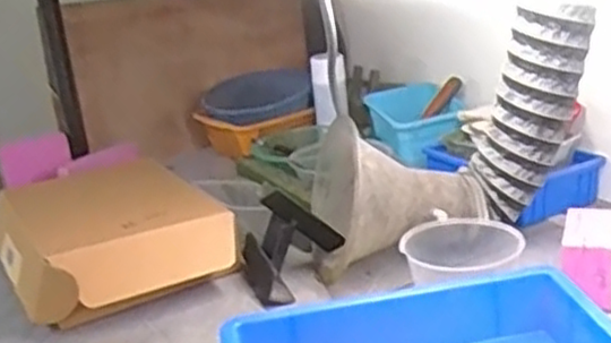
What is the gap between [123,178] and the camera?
113.2 centimetres

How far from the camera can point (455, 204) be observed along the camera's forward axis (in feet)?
3.351

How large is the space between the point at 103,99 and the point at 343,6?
500 mm

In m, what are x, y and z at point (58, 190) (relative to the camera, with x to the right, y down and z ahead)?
(-0.377, 0.029, 1.194)

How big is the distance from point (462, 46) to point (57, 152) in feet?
2.512

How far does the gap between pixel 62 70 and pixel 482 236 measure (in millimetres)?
831

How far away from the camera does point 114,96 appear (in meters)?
1.478

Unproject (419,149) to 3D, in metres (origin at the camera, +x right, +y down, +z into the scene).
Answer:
(0.195, -0.037, 1.330)

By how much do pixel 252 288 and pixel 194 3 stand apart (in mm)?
667

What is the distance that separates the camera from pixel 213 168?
1.729 metres

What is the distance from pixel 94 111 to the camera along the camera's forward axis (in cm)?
146.9

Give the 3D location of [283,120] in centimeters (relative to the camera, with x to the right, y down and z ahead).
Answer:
(-4.2, -9.8, 149.7)

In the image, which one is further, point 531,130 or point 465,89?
point 465,89

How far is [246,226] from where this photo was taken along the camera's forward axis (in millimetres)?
1102

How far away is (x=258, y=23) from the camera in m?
1.666

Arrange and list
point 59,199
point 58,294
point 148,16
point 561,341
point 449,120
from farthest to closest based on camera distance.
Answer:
point 148,16 > point 449,120 > point 59,199 > point 58,294 > point 561,341

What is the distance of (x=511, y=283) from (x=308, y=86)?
0.766 metres

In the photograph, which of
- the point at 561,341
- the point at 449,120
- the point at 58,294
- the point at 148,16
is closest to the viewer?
the point at 561,341

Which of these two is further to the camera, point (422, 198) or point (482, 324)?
point (422, 198)

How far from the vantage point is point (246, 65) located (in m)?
1.687

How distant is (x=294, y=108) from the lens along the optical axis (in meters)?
1.507

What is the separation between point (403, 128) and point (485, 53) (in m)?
0.214

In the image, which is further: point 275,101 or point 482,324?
point 275,101
